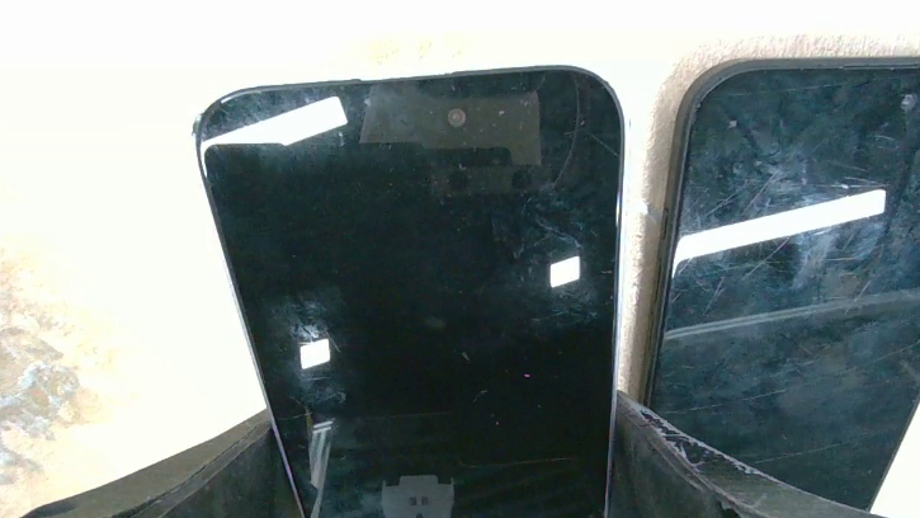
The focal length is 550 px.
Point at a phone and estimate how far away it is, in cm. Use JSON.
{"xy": [415, 193], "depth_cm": 9.5}
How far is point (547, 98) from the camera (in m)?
0.092
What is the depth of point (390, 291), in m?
0.102
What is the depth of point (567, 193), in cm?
9.8
